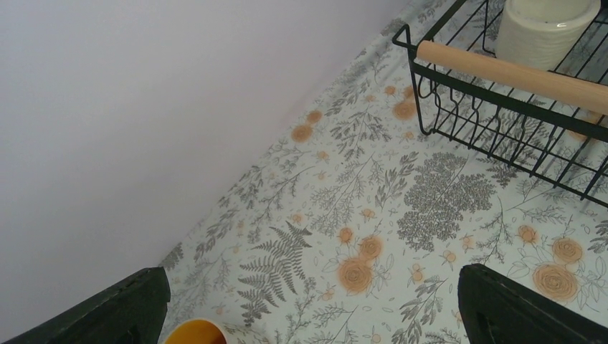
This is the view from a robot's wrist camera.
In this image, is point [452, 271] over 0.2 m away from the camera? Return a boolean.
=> true
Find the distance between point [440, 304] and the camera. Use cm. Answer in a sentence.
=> In camera coordinates, point [440, 304] has a depth of 35.9 cm.
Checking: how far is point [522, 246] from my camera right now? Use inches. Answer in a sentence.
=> The distance from the camera to point [522, 246] is 14.3 in.
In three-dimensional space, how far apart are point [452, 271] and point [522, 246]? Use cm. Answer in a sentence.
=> The straight-line distance between point [452, 271] and point [522, 246] is 8.7 cm.
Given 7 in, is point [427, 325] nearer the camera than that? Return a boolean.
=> false
